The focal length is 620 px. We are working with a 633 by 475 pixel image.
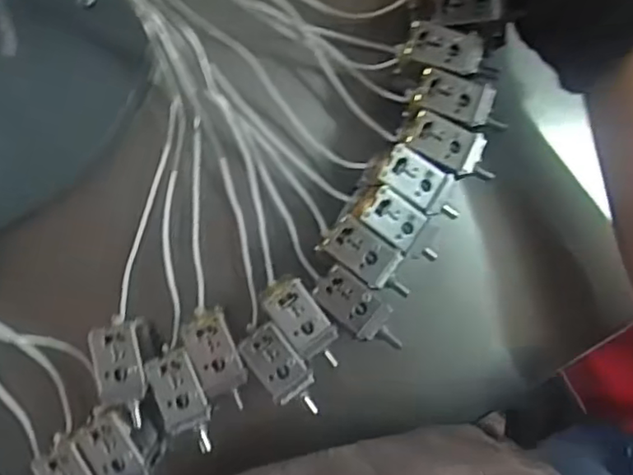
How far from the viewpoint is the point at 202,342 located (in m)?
0.30

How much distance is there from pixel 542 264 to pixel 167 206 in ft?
0.81

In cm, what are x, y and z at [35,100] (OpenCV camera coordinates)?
(-16.5, -8.0, 36.0)

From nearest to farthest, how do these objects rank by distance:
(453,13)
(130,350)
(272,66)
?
1. (130,350)
2. (453,13)
3. (272,66)

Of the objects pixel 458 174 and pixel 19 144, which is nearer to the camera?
pixel 458 174

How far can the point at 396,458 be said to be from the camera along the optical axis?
0.906ft

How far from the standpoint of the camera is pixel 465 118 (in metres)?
0.33

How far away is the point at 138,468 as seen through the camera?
11.75 inches

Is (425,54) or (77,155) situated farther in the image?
(77,155)

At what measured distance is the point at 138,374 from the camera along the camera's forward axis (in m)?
0.30

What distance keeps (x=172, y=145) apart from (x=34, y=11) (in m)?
0.12

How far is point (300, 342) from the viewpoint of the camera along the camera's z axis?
0.31 m

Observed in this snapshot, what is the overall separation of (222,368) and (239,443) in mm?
118

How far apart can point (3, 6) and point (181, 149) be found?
133mm

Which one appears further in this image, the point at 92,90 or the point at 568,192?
the point at 568,192

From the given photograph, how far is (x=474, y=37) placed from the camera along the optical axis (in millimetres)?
330

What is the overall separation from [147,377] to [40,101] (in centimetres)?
17.8

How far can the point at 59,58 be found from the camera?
363mm

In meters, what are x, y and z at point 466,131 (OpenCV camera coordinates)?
(0.079, -0.056, 0.326)

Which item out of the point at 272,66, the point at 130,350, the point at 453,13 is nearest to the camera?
the point at 130,350

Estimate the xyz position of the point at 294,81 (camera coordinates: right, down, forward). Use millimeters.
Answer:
(-14, -100, 395)

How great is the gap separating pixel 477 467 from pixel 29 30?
338mm

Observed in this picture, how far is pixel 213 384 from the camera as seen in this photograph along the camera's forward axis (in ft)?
1.00
